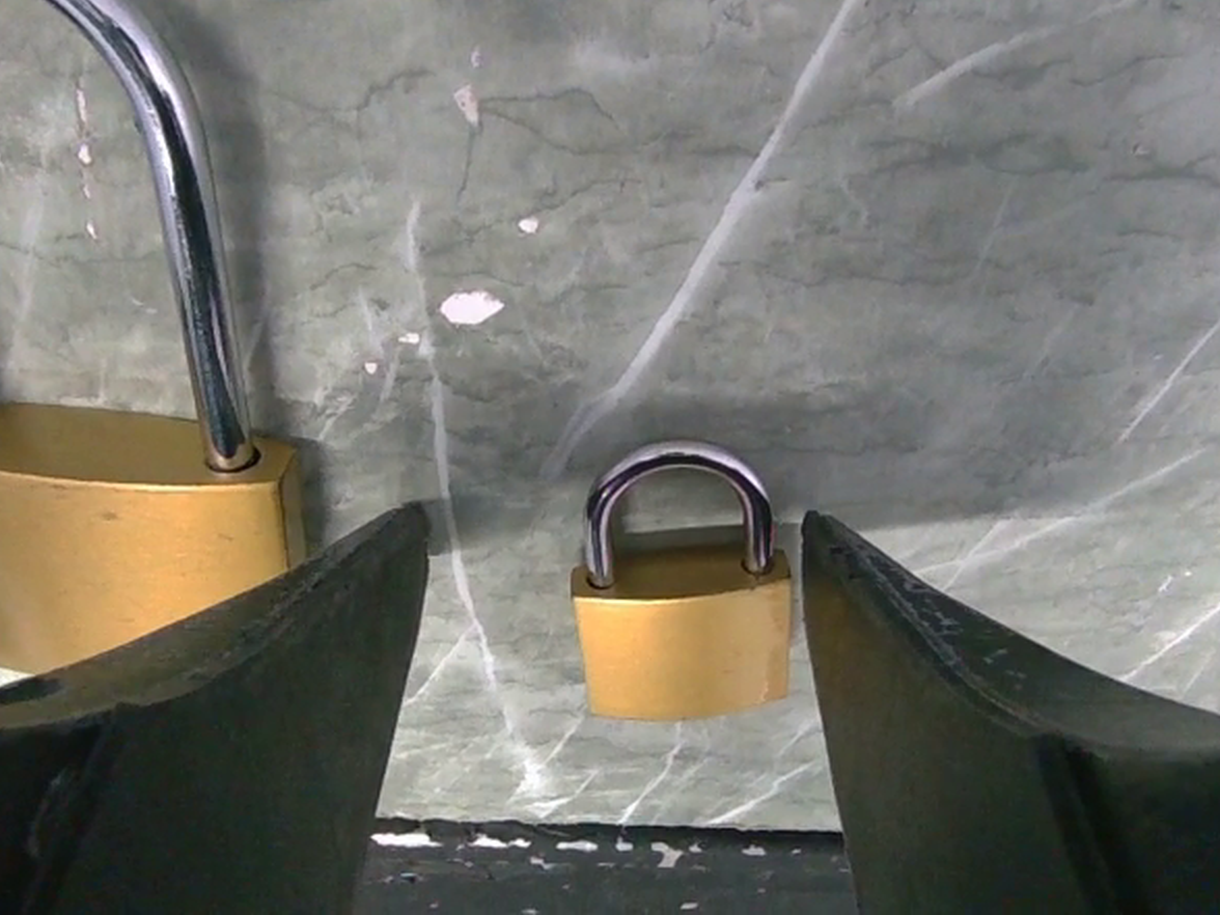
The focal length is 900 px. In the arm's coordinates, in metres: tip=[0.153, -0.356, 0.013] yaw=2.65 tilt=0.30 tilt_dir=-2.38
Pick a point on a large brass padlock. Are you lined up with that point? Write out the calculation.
Large brass padlock: pixel (90, 519)
Going straight down, the gripper lands at: (610, 527)
Gap right in the image ≈ -0.074 m
Gap up in the image ≈ 0.016 m
Image right, in the arm's axes = (cos(yaw), sin(yaw)) = (cos(2.65), sin(2.65)) = (-0.882, 0.472)
Image up, in the arm's axes = (-sin(yaw), cos(yaw)) = (-0.472, -0.882)
Move = gap right × image right + gap up × image up = -0.074 × (-0.882, 0.472) + 0.016 × (-0.472, -0.882) = (0.058, -0.049) m
Target = tip + move = (0.153, -0.356) + (0.058, -0.049) = (0.211, -0.405) m
Length of the move = √(0.058² + (-0.049)²) = 0.076 m
Lined up (within 0.02 m)? 0.076 ≥ 0.02, so no
